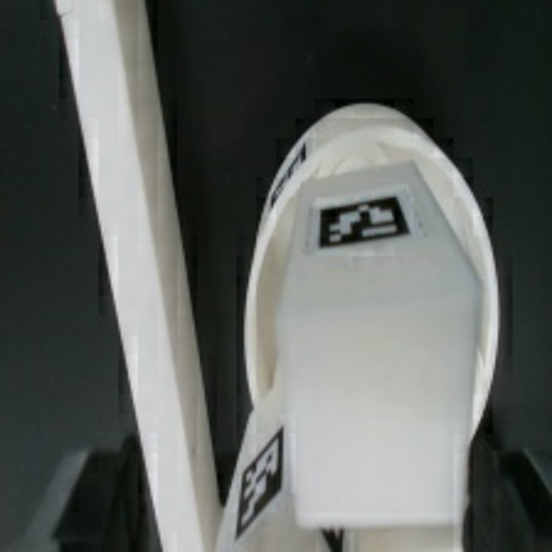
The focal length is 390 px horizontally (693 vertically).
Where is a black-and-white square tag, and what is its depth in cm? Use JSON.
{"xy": [383, 218], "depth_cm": 10.4}
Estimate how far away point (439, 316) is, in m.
0.07
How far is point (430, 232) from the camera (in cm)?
9.2
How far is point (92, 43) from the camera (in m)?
0.14
